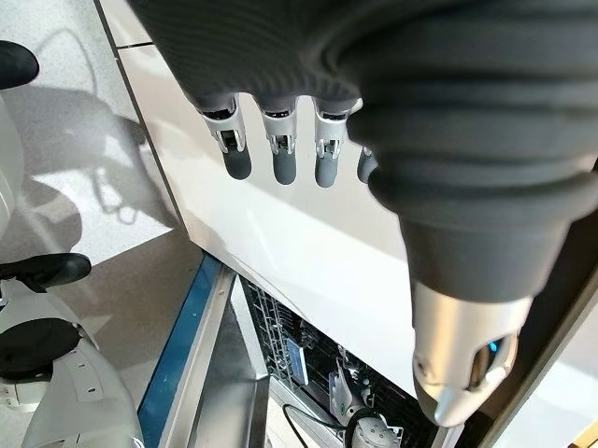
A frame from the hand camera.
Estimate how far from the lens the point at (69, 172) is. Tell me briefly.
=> The point at (69, 172) sits about 59.7 cm away.
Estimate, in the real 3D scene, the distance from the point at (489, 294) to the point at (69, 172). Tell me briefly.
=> My estimate is 75.6 cm.
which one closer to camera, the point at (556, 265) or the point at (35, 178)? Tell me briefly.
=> The point at (556, 265) is in front.
